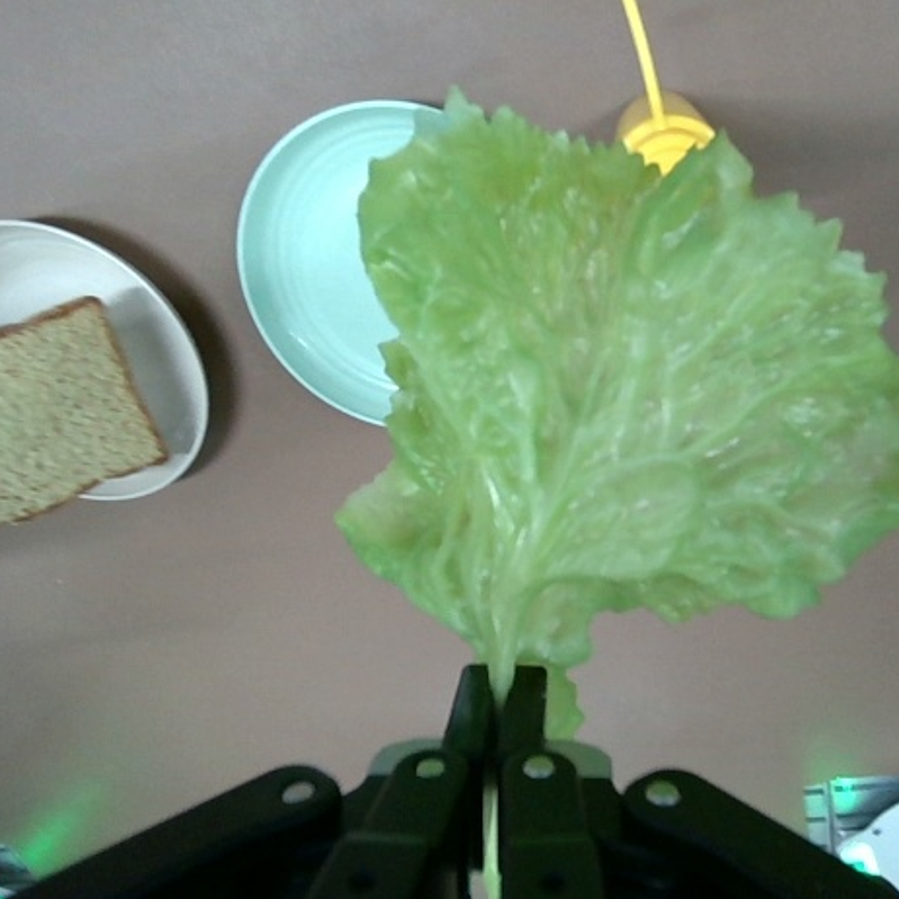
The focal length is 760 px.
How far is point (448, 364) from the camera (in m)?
0.133
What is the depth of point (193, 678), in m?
0.658
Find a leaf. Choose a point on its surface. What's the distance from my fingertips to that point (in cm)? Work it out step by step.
Where the fingertips would meet: pixel (507, 713), depth ≈ 16.4 cm
Leaf: pixel (631, 399), depth ≈ 13.5 cm
Forward = object depth − fingertip depth = 13.5 − 16.4 = -2.9 cm
Right of the fingertips ≈ 2.4 cm
Down from the fingertips ≈ -6.7 cm
Straight-line distance = √(forward² + right² + down²) = √((-2.9)² + 2.4² + (-6.7)²) = 7.7 cm
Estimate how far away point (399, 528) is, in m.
0.153
